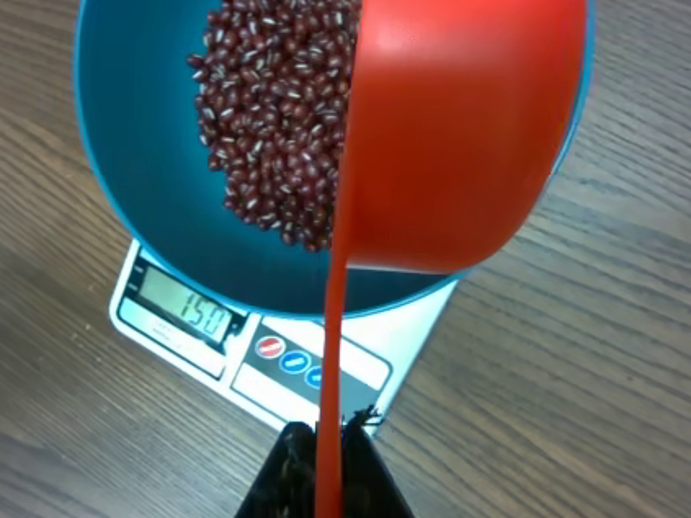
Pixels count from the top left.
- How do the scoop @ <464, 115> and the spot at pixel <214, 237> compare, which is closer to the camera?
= scoop @ <464, 115>
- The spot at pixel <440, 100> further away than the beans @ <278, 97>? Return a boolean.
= false
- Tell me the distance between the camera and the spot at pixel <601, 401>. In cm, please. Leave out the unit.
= 24.8
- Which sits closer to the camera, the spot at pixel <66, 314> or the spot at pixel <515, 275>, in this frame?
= spot at pixel <515, 275>
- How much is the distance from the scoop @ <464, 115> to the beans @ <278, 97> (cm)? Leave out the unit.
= 13.1
